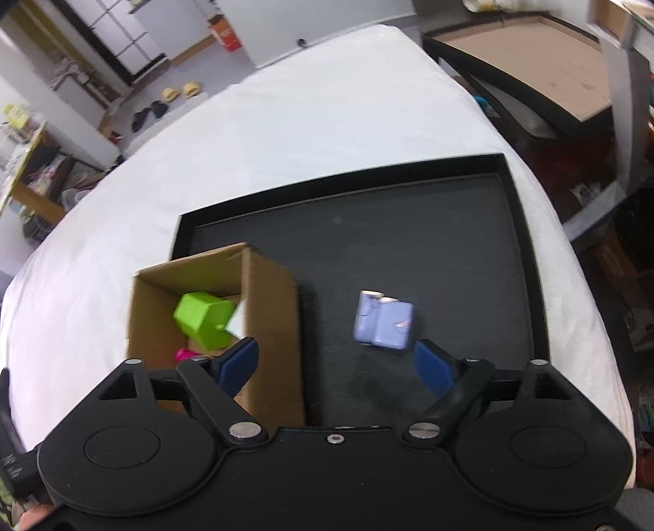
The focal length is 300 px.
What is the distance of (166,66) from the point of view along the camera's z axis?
148.6 centimetres

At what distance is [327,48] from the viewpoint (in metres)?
0.48

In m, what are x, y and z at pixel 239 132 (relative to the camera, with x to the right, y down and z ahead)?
(-0.162, -0.238, 0.446)

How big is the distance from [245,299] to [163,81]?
6.854ft

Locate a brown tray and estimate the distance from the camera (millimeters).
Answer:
(544, 61), 318 millimeters

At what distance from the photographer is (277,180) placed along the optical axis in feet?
1.22

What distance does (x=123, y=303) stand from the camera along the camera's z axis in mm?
394

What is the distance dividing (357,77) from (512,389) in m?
0.48

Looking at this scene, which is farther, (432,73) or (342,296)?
(432,73)

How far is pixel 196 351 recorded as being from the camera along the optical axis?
1.024 feet

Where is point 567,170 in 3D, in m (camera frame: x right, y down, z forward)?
(0.385, -0.176, 0.371)

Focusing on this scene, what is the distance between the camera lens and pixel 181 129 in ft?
1.76

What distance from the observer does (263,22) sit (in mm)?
982

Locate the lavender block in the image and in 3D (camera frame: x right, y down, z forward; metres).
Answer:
(384, 321), at (0.038, 0.037, 0.235)

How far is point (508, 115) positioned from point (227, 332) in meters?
0.46

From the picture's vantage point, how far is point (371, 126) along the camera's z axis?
356 millimetres

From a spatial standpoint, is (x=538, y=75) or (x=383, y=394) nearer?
(x=383, y=394)

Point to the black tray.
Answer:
(428, 236)

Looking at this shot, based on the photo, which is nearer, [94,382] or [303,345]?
[303,345]

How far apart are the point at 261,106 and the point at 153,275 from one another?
35.4 centimetres
